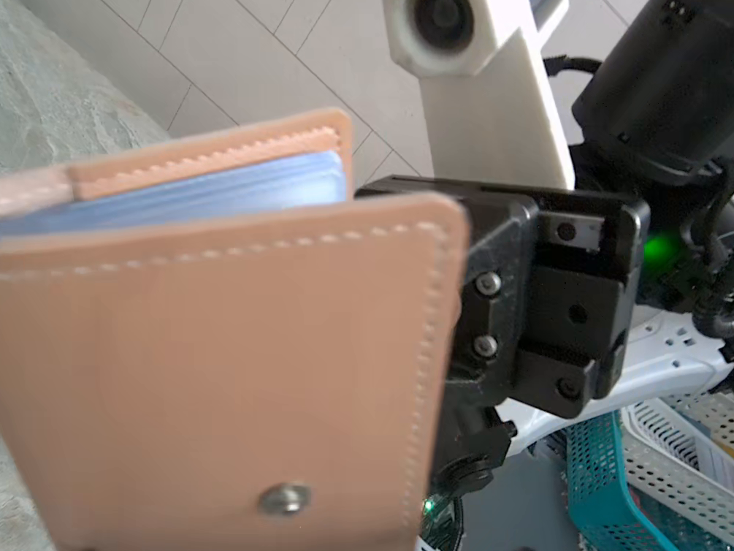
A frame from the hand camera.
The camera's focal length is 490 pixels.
What distance is point <407, 364> from the camera at? Give it in mm.
78 mm

How far away does point <548, 327> sit from the point where this was shot? Give it in mm.
184 mm

Determine the additional camera distance of point <80, 85> over point <274, 260>. Give it in mm.
505 mm

How far from the camera would you say point <180, 177> is? Give it in mm.
81 mm

